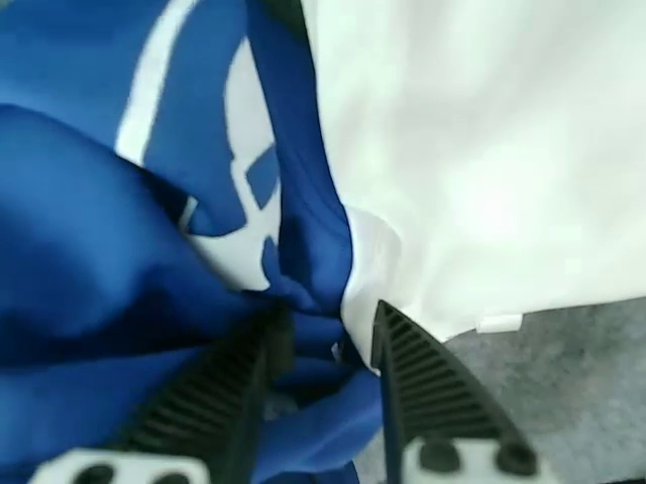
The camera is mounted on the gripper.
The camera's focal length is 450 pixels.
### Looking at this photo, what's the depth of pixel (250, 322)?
12.1 cm

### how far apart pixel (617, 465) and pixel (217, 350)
27.4 cm

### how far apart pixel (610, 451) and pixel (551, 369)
9.6 cm

